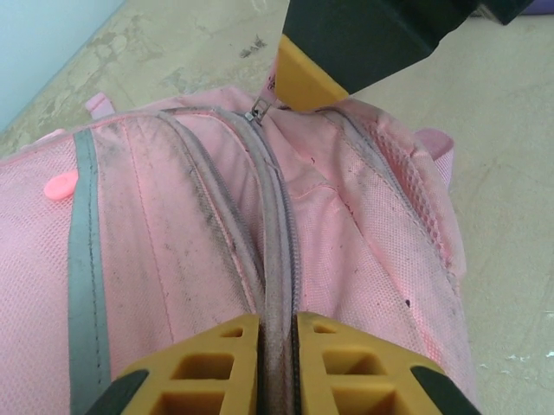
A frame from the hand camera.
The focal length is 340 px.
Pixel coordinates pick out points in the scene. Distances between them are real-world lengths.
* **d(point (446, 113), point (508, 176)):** 6.5 centimeters
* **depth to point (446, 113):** 24.9 centimeters
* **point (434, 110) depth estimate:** 25.4 centimeters
